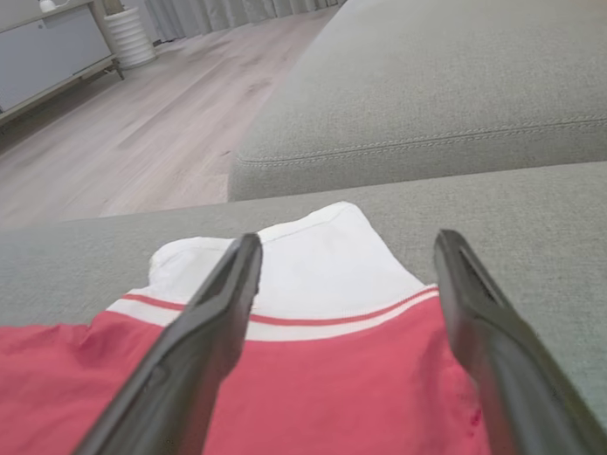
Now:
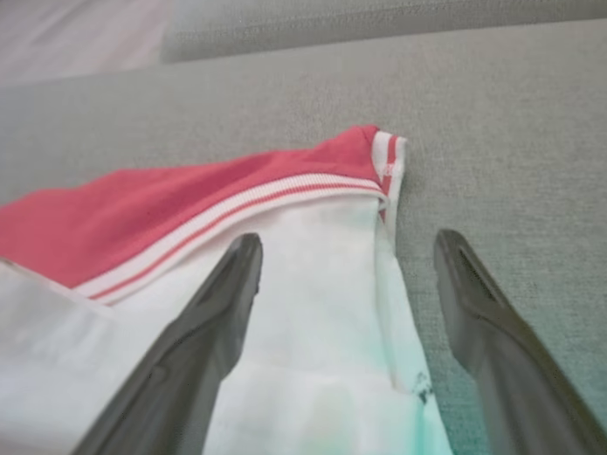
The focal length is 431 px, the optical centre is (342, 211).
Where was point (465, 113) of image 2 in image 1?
[582, 308]
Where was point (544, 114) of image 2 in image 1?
out of view
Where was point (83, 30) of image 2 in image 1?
[161, 135]
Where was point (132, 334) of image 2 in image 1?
out of view
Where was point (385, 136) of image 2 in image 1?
hidden
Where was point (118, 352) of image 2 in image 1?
out of view
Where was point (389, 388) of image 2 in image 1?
out of view
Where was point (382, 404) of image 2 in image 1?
out of view
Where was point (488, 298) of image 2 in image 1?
on the gripper
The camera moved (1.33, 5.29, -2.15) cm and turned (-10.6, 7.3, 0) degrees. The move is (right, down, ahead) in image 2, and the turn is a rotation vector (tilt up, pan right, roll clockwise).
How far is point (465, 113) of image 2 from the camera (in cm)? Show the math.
Same point in image 1: (582, 308)
Lens distortion: small
Without the rotation = (582, 308) rotated by (10.6, -7.3, 0) degrees = (510, 223)
Disparity in y = 223 - 113 = 110 px
Pixels from centre = 223 - 211 = 12 px
Depth = (focal length · move down - pixels from centre · move ahead) / disparity = (431 · 5.29 - 12 · (-2.15)) / 110 = (2279.99 - (-25.8)) / 110 = 2305.79 / 110 = 21.0 cm
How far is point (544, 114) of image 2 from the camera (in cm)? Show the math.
Same point in image 1: out of view, so can't triangulate
Estimated depth ≈ 20.0 cm
